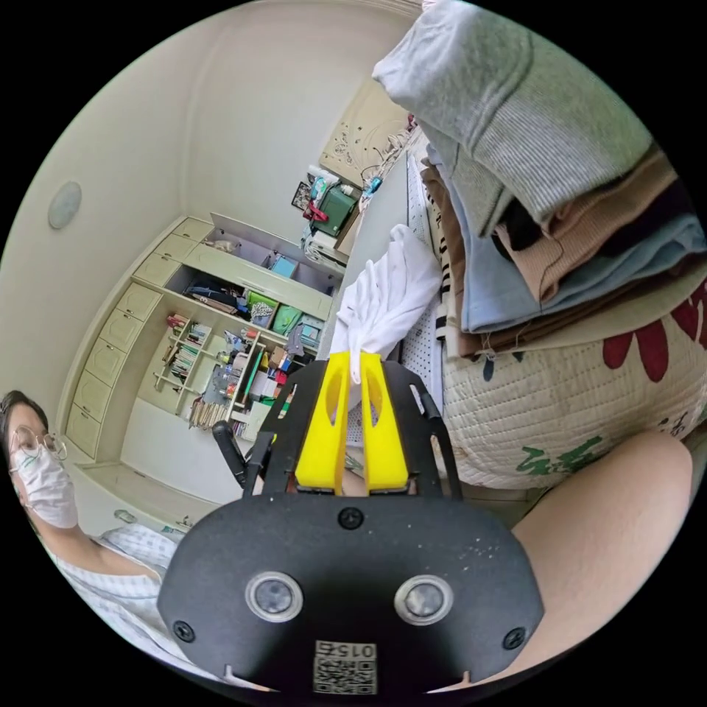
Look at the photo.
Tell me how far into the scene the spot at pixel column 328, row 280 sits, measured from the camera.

The distance between the lens and the spot at pixel column 328, row 280 is 3.31 m.

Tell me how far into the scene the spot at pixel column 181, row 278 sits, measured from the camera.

The distance between the lens and the spot at pixel column 181, row 278 is 2.15 m.

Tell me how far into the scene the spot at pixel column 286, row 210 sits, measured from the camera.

The distance between the lens and the spot at pixel column 286, row 210 is 2.25 m.

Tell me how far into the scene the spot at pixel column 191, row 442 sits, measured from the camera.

The distance between the lens and the spot at pixel column 191, row 442 is 2.11 m.

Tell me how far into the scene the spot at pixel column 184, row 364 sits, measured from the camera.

The distance between the lens and the spot at pixel column 184, row 364 is 2.20 m.

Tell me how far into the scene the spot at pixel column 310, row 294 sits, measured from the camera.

The distance between the lens and the spot at pixel column 310, row 294 is 2.85 m.

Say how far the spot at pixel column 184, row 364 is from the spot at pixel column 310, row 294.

The Euclidean distance from the spot at pixel column 184, row 364 to the spot at pixel column 310, row 294 measures 1.98 m.

